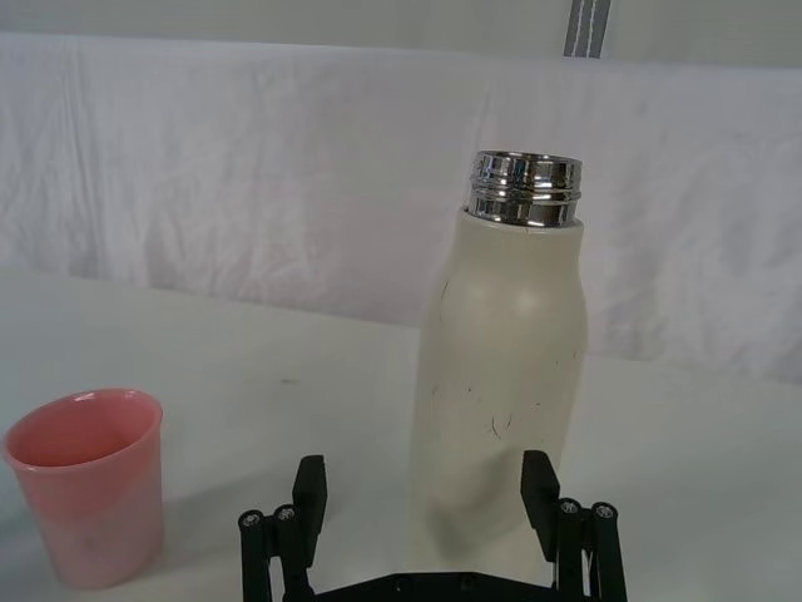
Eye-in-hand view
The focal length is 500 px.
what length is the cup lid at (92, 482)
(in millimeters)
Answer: around 100 mm
